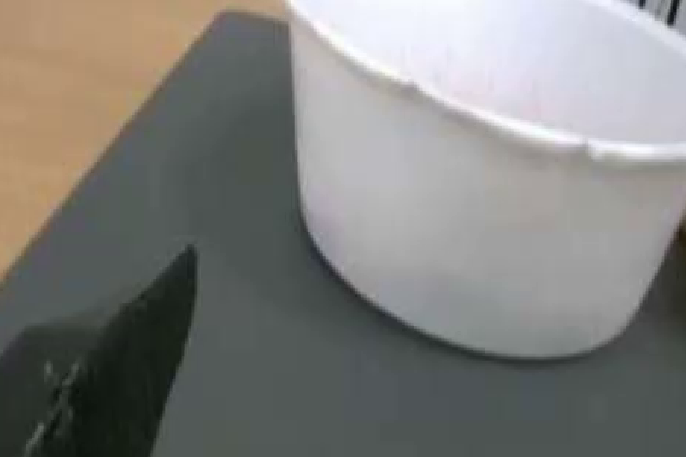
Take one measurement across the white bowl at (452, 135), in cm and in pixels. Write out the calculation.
Physical size ≈ 17.6 cm
Edge pixels: (293, 64), (673, 233)
Apparent size = √((673 - 293)² + (233 - 64)²) = 416 px
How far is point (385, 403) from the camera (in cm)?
28.8
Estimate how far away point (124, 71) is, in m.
0.456
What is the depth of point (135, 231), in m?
0.332
